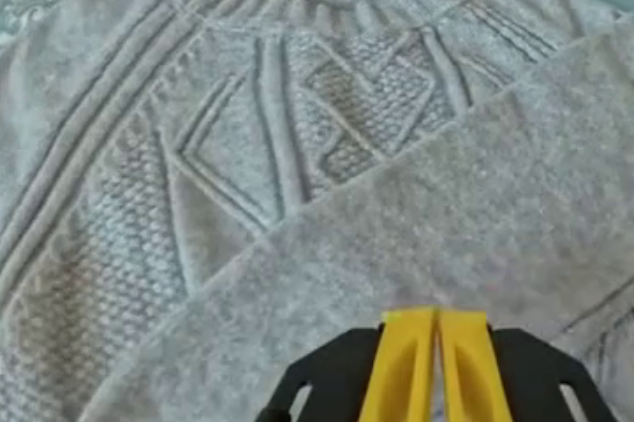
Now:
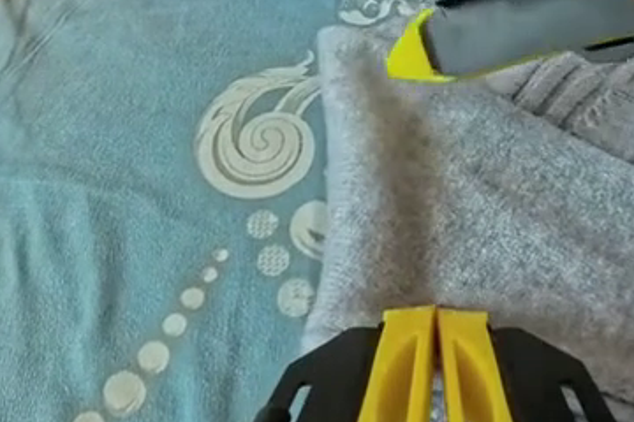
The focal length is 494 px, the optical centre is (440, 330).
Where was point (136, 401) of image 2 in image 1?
out of view
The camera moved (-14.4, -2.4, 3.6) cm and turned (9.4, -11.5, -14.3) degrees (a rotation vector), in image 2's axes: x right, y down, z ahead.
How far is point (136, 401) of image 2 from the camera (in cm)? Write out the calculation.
Match in image 1: out of view, so can't triangulate
Depth by eye ≈ 17.4 cm
